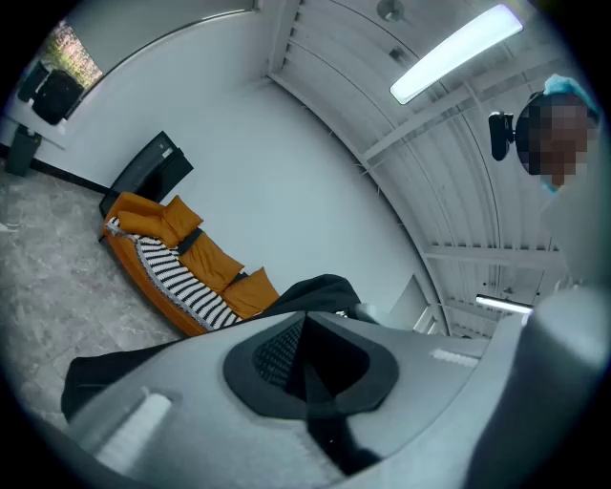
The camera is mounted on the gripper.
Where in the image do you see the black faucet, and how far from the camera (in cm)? Not in view.
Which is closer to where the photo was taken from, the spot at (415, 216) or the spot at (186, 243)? The spot at (186, 243).
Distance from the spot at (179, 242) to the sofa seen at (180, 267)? Approximately 33 centimeters.
